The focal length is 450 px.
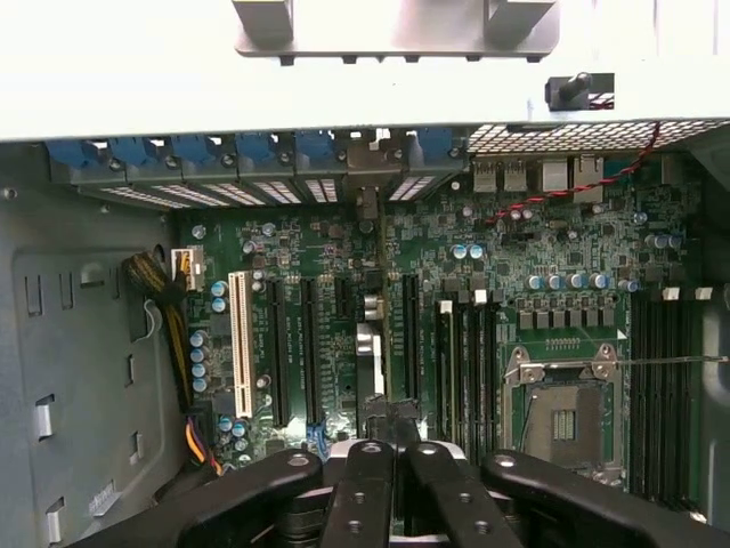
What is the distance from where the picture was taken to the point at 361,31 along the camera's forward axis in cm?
27.9

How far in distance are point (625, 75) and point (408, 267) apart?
0.541ft

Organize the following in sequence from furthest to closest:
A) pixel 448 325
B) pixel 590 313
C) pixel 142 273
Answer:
1. pixel 590 313
2. pixel 448 325
3. pixel 142 273

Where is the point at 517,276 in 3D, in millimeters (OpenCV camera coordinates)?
(94, -2, 276)

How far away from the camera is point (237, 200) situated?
0.230 metres

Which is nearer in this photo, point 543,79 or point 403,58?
point 543,79

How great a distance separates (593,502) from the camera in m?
0.085

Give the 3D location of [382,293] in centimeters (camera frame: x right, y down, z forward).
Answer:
(0.9, 0.7, 20.6)

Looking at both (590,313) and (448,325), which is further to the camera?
(590,313)

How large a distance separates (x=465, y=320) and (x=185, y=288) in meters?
0.161

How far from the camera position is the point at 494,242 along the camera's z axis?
27.4 cm

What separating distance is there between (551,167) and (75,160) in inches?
8.75

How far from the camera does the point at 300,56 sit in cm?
28.3

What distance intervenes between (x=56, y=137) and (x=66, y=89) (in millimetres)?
13

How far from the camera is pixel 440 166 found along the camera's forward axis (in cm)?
16.2

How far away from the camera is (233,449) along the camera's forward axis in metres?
0.276

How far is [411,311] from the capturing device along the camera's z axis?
26.9 centimetres

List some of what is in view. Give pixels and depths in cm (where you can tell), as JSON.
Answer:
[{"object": "motherboard", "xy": [331, 264], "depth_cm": 27.2}, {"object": "gpu", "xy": [374, 182]}, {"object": "open CPU socket", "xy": [565, 416], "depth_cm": 28.1}, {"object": "blue slot clips", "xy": [196, 150], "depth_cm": 14.9}, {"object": "red wire", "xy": [569, 192]}]
